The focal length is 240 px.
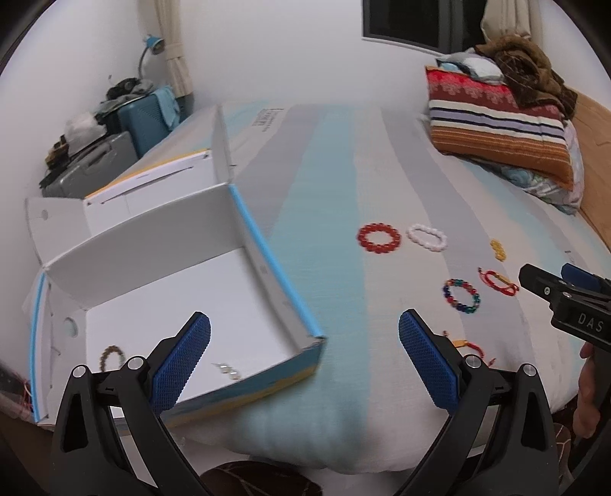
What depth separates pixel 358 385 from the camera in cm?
22.6

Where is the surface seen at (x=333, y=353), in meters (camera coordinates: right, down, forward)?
(0.035, 0.120, 0.255)

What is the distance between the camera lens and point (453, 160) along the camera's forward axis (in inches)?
27.79

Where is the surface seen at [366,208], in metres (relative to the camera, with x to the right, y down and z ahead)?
(0.127, -0.086, 0.456)

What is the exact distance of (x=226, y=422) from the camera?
0.645 feet

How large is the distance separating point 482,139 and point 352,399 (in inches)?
36.45

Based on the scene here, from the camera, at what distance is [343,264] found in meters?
0.349

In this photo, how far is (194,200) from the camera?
10.93 inches

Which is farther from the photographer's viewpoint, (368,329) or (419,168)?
(419,168)

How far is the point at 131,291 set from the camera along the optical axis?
0.306 m

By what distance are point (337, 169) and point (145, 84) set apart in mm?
1090

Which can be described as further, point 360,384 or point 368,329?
point 368,329

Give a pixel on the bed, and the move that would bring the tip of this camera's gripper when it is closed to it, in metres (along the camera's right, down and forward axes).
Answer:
[332, 214], offset (0.055, -0.104, 0.309)

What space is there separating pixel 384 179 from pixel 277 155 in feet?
1.056

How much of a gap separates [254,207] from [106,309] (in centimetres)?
34.3

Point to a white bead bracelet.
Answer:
(427, 237)

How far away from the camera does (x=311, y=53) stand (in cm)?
87.4

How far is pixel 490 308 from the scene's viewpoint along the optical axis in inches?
10.95

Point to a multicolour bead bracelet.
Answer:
(461, 295)

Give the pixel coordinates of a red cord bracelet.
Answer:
(499, 281)

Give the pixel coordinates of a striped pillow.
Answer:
(497, 130)

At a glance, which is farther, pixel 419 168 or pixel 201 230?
pixel 419 168

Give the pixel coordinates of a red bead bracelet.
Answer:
[379, 237]
